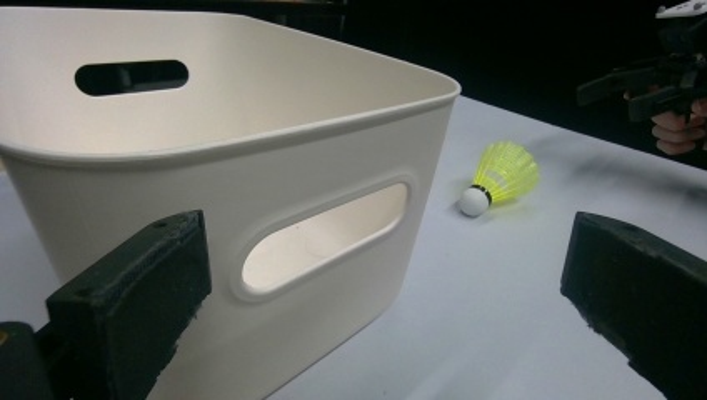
### To get to the bin seen at 222,114, does the shuttlecock seen at 507,177 need to travel up or down in the frame? Return JSON.
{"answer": "up"}

### Is the shuttlecock seen at 507,177 too wide to fit in the gripper, which opens to 6 inches? Return JSON.
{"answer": false}

### Toward which side of the frame must the shuttlecock seen at 507,177 be moved to get to the bin seen at 222,114? Say left or right. Return JSON.
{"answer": "left"}

